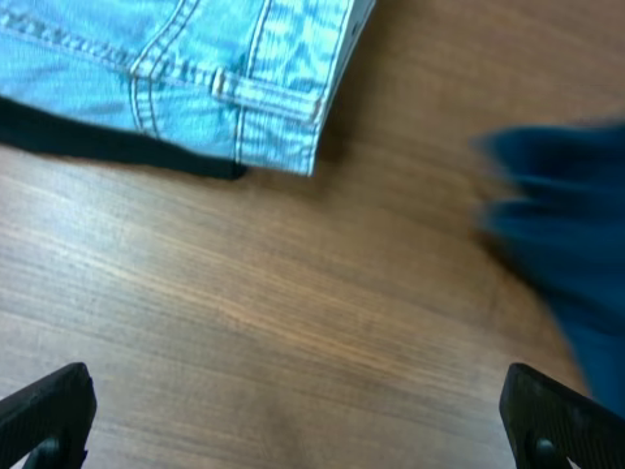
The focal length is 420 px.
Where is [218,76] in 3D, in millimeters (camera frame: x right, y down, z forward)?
(-43, -73, 193)

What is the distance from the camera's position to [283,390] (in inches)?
9.48

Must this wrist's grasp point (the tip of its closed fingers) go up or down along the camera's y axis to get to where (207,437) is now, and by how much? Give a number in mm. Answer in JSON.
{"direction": "down", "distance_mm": 77}

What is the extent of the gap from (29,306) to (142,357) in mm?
67

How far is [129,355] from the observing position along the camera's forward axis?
0.751 ft

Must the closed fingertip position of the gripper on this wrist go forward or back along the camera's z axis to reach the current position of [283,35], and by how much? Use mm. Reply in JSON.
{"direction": "forward", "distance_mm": 94}

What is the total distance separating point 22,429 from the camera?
0.230 ft

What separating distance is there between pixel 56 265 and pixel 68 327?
0.116 feet

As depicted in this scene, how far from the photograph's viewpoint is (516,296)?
0.910ft

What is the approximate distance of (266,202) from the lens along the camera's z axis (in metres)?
0.26

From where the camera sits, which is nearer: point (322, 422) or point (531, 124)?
point (322, 422)

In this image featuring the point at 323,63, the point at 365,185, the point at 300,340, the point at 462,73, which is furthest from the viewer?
the point at 462,73

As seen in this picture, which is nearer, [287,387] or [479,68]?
[287,387]

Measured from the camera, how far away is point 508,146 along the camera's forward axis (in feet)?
0.97

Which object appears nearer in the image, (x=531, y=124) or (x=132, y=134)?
(x=132, y=134)

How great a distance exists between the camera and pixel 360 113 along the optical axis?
0.28m

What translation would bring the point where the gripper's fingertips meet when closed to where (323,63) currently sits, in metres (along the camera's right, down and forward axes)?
(0.008, -0.111, 0.096)

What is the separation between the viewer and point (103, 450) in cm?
21.8

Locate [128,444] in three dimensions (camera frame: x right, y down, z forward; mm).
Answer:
(-99, 112, 221)

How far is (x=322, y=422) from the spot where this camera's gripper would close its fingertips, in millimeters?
164

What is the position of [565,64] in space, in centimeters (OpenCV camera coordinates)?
(18.9, -12.7, 31.7)

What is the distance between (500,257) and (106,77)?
0.825 ft

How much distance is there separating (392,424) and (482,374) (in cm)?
6.5

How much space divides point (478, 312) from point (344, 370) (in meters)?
0.10

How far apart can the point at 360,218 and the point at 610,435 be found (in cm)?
20.7

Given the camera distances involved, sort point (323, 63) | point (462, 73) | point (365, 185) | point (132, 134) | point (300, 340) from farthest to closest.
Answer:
1. point (462, 73)
2. point (365, 185)
3. point (300, 340)
4. point (132, 134)
5. point (323, 63)

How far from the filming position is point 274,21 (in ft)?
0.62
